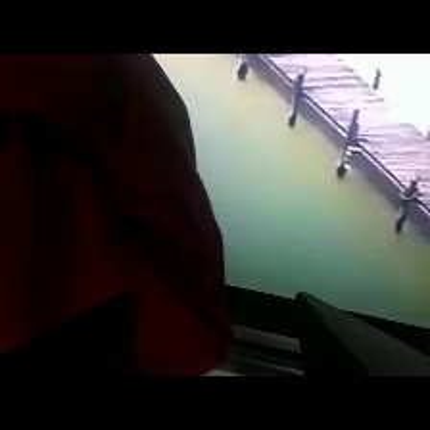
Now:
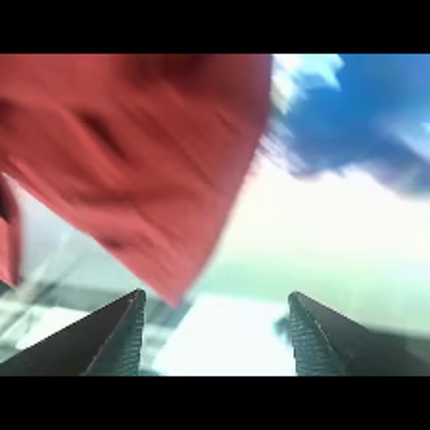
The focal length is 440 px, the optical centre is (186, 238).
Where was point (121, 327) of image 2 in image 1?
on the gripper
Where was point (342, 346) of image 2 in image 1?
on the gripper
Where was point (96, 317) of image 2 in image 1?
on the gripper
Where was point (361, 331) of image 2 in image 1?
on the gripper
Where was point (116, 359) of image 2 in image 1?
on the gripper
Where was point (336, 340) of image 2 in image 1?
on the gripper
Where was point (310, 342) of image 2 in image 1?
on the gripper
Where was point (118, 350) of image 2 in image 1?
on the gripper
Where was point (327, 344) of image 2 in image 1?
on the gripper
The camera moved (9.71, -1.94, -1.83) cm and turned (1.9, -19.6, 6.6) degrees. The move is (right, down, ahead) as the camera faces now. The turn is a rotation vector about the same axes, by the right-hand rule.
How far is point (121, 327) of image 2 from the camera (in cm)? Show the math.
Match in image 1: it moves with the camera, so can't triangulate
Estimated depth ≈ 14.0 cm
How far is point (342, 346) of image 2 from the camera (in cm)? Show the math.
Match in image 1: it moves with the camera, so can't triangulate
Estimated depth ≈ 12.0 cm
